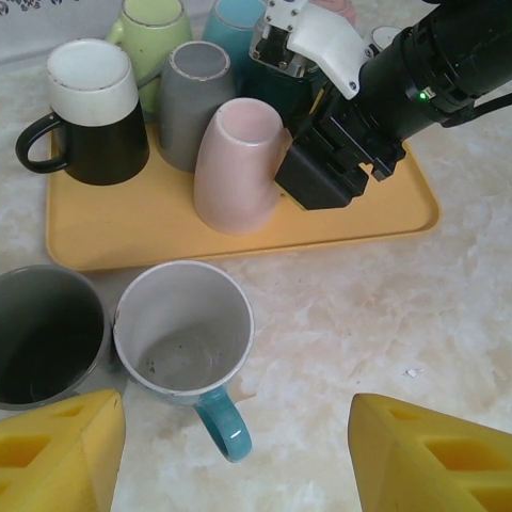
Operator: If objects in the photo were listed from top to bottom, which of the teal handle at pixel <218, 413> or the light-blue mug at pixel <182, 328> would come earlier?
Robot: the light-blue mug
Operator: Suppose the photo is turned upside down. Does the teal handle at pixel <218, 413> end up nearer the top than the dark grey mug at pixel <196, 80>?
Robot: yes
